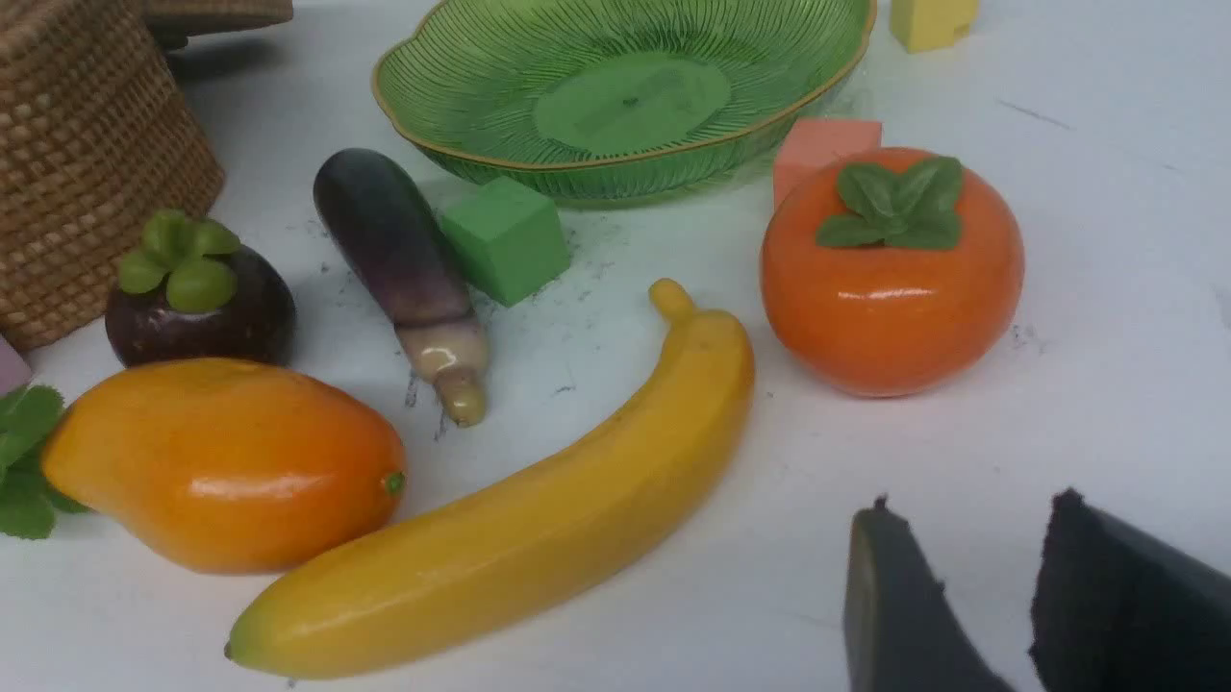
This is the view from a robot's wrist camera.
The physical width of the persimmon comes out to 8 cm.
Taking depth into account, the persimmon at column 890, row 279 and the banana at column 520, row 520 are 13 cm apart.
The estimated depth of the banana from the camera is 23 cm.
